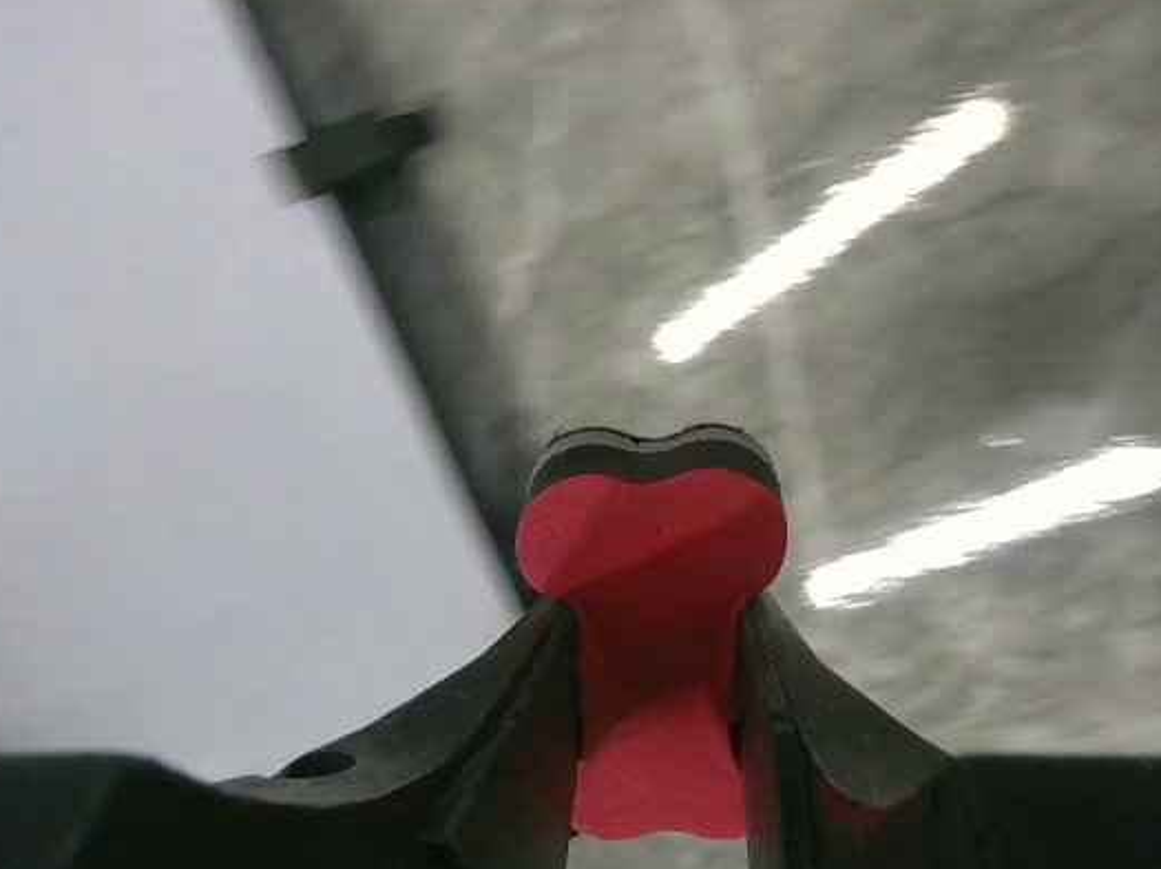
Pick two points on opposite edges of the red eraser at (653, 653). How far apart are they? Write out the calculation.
Physical span ≈ 6.4 cm
Edge pixels: (650, 440), (657, 831)
Span in pixels = √((657 − 650)² + (831 − 440)²) = 391 px
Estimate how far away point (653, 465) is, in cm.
12.5
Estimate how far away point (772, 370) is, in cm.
21.3
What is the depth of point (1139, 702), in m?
0.198
